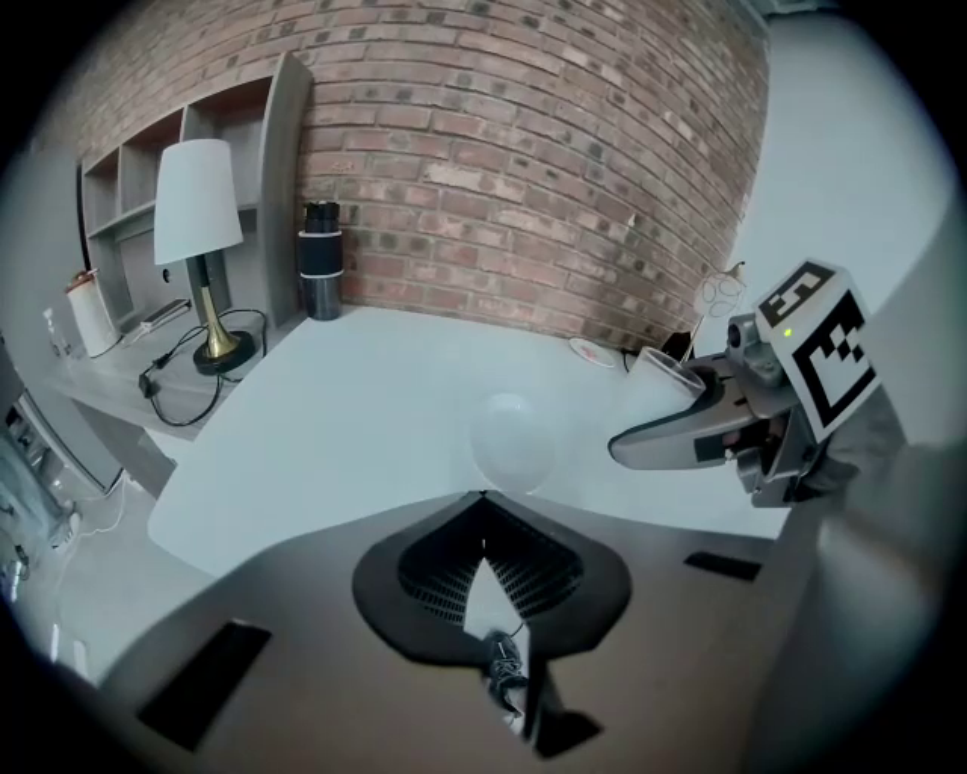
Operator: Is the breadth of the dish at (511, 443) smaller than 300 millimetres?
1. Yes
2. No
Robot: 1.
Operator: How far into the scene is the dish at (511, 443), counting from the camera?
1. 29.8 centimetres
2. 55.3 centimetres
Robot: 1.
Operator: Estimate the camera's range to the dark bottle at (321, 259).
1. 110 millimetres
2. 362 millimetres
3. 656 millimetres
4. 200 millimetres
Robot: 2.
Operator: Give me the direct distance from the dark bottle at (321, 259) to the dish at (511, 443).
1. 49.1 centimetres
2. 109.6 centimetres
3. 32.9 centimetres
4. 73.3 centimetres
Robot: 1.
